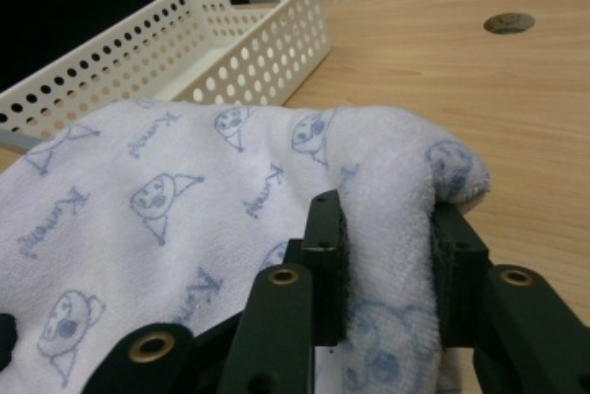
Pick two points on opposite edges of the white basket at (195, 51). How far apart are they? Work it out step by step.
Actual size ≈ 29.2 cm
Opposite edges: (23, 81), (326, 36)
Size in the image = √((326 - 23)² + (81 - 36)²) = 306 px
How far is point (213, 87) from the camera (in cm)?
27.1
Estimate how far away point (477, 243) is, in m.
0.075
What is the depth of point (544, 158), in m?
0.239
